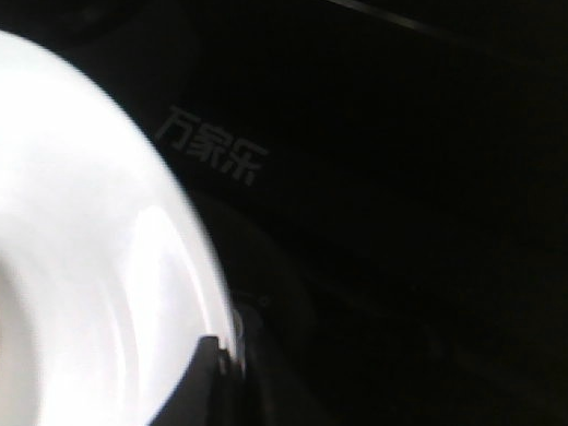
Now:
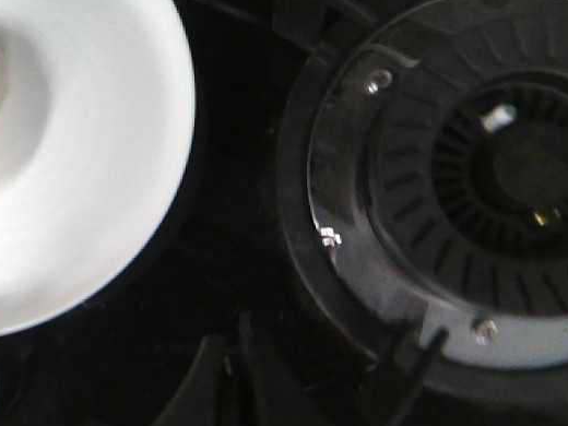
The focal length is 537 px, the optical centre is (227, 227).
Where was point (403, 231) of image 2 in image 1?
out of view
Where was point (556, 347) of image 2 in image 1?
out of view
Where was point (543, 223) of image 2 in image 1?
out of view
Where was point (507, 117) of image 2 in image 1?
out of view
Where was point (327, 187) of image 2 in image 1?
out of view
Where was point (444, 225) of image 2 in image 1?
out of view
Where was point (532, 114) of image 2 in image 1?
out of view
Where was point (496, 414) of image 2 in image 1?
out of view
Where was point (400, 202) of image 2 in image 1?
out of view
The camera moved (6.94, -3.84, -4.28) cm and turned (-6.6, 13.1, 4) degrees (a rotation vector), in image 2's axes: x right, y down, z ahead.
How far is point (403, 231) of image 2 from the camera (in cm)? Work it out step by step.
Same point in image 1: out of view, so can't triangulate
Depth by eye ≈ 19.4 cm
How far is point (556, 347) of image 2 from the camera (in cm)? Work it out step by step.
Same point in image 1: out of view, so can't triangulate
Depth by eye ≈ 21.0 cm
